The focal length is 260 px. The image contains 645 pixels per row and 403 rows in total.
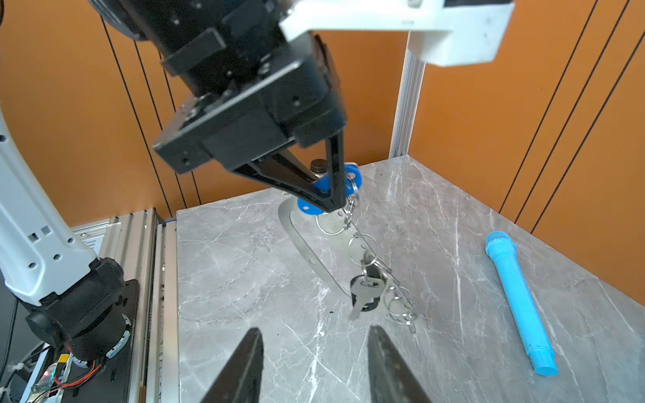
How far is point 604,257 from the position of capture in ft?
1.610

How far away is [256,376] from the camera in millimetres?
87

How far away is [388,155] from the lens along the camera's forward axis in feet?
2.910

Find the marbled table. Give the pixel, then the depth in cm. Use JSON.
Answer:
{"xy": [240, 287], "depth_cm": 46.4}

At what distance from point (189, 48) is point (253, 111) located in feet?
0.107

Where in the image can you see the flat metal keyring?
(308,246)

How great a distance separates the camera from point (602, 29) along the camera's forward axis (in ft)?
1.373

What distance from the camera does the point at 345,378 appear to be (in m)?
0.362

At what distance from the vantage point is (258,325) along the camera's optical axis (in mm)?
412

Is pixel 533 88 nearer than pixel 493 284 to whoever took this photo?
No

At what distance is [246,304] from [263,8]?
427mm

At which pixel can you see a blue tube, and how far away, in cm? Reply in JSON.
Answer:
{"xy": [518, 299], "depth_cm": 43.3}

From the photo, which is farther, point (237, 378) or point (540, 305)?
point (540, 305)

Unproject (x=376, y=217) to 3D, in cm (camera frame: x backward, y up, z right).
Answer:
(-62.1, -3.4, 12.4)

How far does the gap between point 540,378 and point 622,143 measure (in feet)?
1.201

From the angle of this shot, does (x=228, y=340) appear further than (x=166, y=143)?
Yes

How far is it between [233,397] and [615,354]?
0.573 meters

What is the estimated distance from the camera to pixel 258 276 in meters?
0.483

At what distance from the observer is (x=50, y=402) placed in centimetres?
32.6

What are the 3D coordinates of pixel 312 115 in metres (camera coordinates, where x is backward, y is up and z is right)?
(-0.088, 0.027, -0.004)
